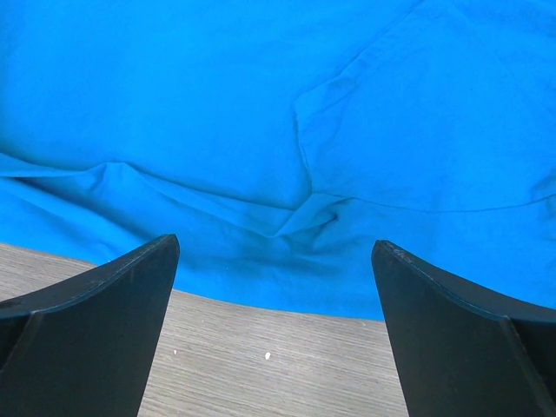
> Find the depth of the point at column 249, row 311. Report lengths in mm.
280 mm
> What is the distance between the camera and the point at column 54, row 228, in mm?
314 mm
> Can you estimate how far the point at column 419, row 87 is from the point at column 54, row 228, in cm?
34.5 cm
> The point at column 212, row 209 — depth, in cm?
28.9 cm
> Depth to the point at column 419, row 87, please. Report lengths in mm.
273 mm
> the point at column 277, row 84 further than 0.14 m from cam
yes
